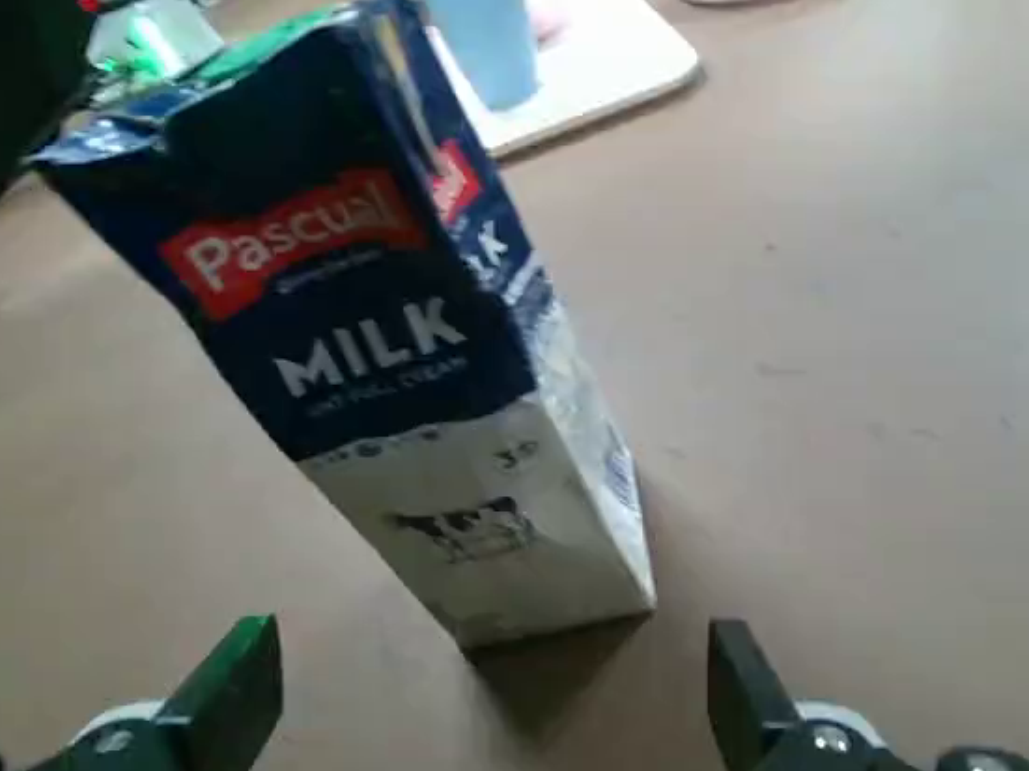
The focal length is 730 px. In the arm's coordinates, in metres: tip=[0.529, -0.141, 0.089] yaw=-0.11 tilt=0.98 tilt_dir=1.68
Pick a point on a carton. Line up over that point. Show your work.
Carton: pixel (389, 389)
Spot straight below the gripper: (607, 768)
Offset right in the picture: about -0.017 m
Offset up in the picture: about 0.046 m
Picture right, in the arm's axes = (cos(yaw), sin(yaw)) = (cos(-0.11), sin(-0.11)) = (0.994, -0.110)
Picture up, in the arm's axes = (-sin(yaw), cos(yaw)) = (0.110, 0.994)
Move = offset right * picture right + offset up * picture up = -0.017 * (0.994, -0.110) + 0.046 * (0.110, 0.994) = (-0.012, 0.048) m
New position = tip + move = (0.529, -0.141) + (-0.012, 0.048) = (0.517, -0.093) m
Length of the move = sqrt((-0.012)^2 + 0.048^2) = 0.049 m
Lined up to begin with (within 0.02 m)? 0.049 >= 0.02, so no
